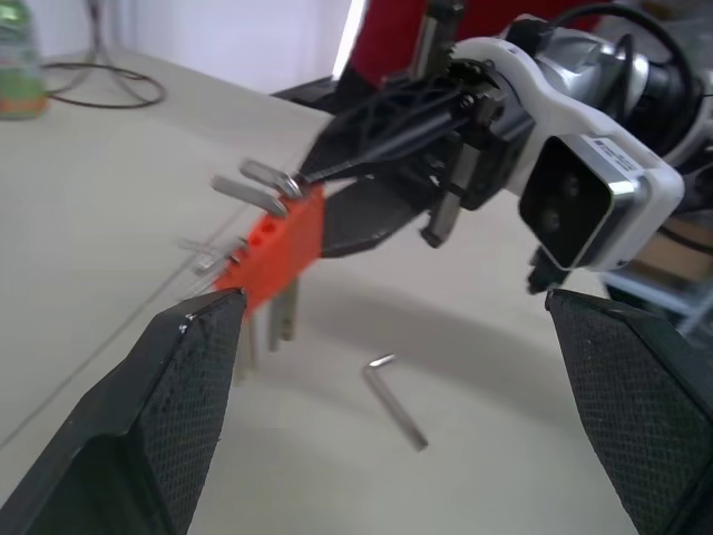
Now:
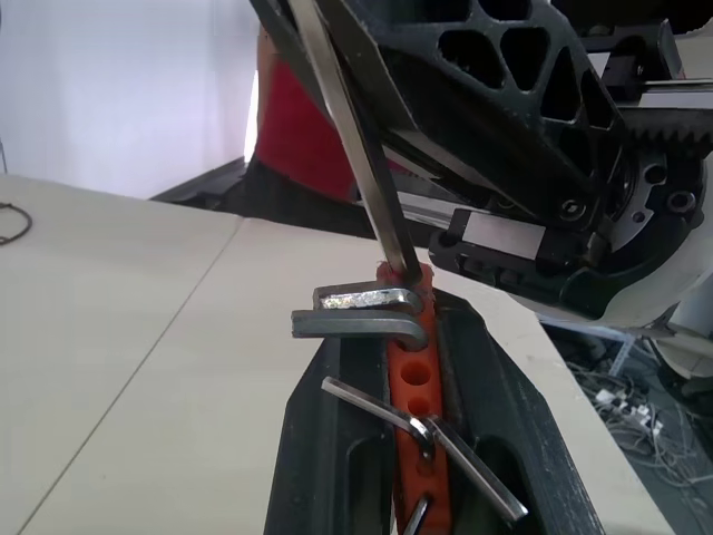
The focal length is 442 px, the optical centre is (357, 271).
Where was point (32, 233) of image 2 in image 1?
[167, 101]
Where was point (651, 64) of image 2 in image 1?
moved
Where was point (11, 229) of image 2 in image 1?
[149, 95]
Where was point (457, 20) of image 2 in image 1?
on the gripper
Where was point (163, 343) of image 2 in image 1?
hidden
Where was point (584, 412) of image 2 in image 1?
hidden
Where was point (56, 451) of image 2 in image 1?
[191, 236]
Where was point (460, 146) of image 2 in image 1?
on the gripper
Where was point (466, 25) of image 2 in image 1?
on the gripper
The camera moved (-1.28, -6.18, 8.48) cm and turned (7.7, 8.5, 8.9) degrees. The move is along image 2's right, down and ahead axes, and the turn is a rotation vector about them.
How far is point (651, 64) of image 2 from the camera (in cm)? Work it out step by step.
In image 1: it moved, so can't triangulate
Depth by eye ≈ 8.6 cm
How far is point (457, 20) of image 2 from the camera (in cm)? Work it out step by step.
In image 1: it moves with the camera, so can't triangulate
Depth by eye ≈ 6.2 cm
